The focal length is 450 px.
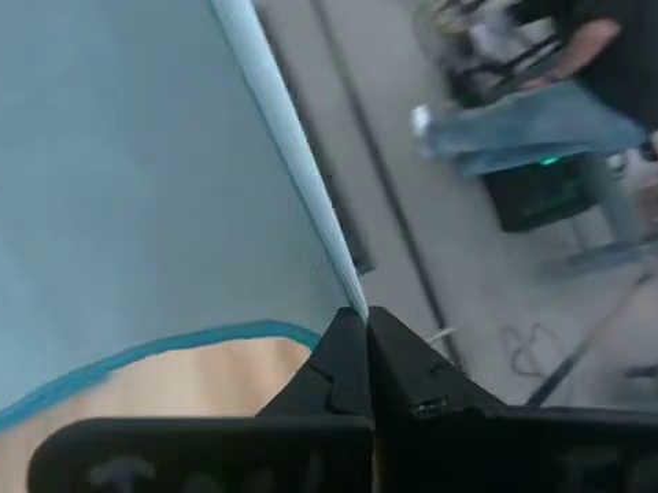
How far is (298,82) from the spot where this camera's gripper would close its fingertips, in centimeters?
188.7

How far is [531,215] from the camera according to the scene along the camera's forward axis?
254.4 cm

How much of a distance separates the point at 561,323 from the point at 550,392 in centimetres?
51.3

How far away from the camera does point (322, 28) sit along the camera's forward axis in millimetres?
2106

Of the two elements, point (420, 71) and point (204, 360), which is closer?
point (204, 360)

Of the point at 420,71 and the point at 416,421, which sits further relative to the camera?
the point at 420,71

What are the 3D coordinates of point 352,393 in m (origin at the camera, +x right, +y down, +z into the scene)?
(0.003, 0.022, 0.066)

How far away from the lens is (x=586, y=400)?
259.9 centimetres

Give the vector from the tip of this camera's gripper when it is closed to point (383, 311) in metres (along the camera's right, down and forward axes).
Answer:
(0.006, -0.004, -0.006)

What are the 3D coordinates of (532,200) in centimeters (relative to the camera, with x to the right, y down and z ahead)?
(113.6, -25.7, 252.7)

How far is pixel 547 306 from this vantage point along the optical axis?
8.795 ft

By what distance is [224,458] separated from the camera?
1.39 inches

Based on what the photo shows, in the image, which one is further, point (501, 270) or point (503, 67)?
point (503, 67)

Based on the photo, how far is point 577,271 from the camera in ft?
9.22

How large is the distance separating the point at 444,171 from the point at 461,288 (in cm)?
66.0

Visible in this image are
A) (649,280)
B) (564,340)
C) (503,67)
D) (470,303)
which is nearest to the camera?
(470,303)

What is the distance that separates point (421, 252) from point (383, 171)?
40.6 cm

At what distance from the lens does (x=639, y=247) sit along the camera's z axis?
247.5cm

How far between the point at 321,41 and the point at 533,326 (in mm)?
1866

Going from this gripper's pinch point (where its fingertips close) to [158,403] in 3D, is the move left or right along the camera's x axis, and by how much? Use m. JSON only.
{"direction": "left", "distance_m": 0.119}

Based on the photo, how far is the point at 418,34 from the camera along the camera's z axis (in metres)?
2.76

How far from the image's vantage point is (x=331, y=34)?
2142 mm

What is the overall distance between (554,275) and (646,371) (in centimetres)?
101.5

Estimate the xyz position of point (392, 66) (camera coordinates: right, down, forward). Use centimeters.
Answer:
(34.3, -97.9, 243.0)

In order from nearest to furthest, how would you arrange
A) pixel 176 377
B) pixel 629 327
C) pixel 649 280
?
pixel 176 377 → pixel 629 327 → pixel 649 280

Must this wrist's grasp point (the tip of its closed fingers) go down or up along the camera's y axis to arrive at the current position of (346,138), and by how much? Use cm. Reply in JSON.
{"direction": "up", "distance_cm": 48.5}

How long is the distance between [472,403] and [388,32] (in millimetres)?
2772
